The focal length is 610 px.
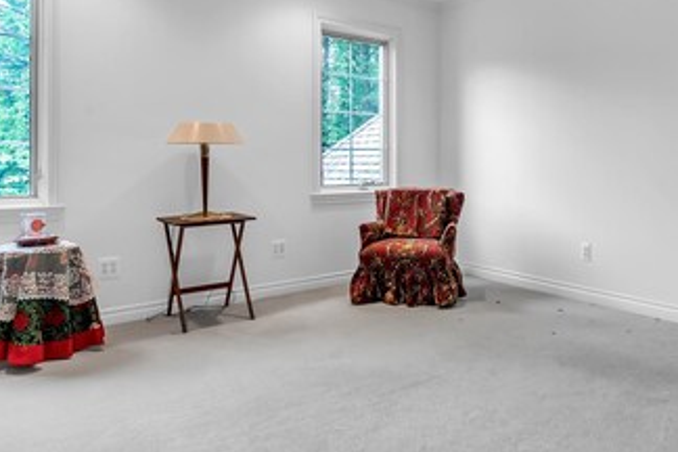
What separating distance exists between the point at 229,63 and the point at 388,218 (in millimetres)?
1679

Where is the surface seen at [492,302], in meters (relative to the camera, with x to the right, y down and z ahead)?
(1.14, 0.55, 4.43)

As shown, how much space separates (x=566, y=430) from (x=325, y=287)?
2.85m

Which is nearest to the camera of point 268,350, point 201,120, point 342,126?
point 268,350

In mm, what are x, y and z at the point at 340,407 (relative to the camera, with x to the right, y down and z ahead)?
(28, 761, 2767)

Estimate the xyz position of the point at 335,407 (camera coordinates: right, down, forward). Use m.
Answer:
(0.01, 0.76, 2.77)

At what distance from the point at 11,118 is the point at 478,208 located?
11.3ft

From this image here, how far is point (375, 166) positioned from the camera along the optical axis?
17.8 feet

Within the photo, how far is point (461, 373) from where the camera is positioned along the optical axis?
307 cm

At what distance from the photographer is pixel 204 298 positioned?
461 centimetres

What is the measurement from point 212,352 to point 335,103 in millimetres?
2394

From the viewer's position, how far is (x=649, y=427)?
2.35 m

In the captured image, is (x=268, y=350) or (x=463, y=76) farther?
(x=463, y=76)

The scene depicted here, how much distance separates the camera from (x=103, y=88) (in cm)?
403

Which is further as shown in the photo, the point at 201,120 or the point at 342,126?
the point at 342,126

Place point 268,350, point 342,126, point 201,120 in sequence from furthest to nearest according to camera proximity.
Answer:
point 342,126 → point 201,120 → point 268,350

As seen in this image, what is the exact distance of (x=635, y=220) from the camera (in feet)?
12.9

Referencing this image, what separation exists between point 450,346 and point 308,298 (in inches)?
60.0

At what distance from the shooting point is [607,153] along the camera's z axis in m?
4.07

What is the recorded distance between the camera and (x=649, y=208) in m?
3.81

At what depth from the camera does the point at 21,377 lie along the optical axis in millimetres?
3334

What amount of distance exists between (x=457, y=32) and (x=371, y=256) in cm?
231
